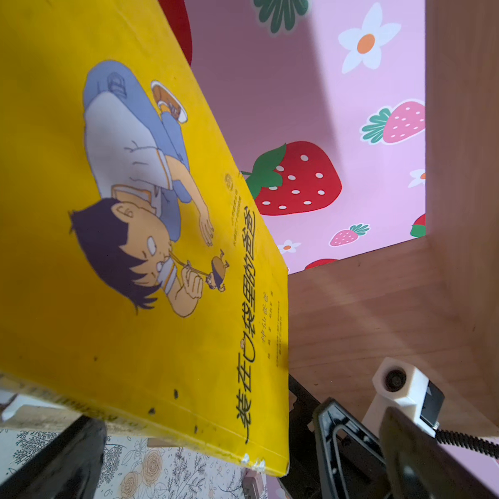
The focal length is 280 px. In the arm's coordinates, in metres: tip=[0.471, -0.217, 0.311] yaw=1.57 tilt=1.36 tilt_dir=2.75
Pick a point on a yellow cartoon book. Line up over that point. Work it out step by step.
Yellow cartoon book: at (30, 216)
Going straight down, the gripper lands at: (189, 431)
Offset right in the image ≈ -0.077 m
Offset up in the image ≈ 0.032 m
Image right, in the arm's axes = (cos(yaw), sin(yaw)) = (cos(1.57), sin(1.57)) = (0.001, 1.000)
Image up, in the arm's axes = (-sin(yaw), cos(yaw)) = (-1.000, 0.001)
Move = offset right × image right + offset up × image up = -0.077 × (0.001, 1.000) + 0.032 × (-1.000, 0.001) = (-0.032, -0.077) m
New position = tip + move = (0.471, -0.217) + (-0.032, -0.077) = (0.439, -0.294) m
Distance to move = √((-0.032)² + (-0.077)²) = 0.083 m
Lined up already (within 0.02 m)? 0.083 ≥ 0.02, so no
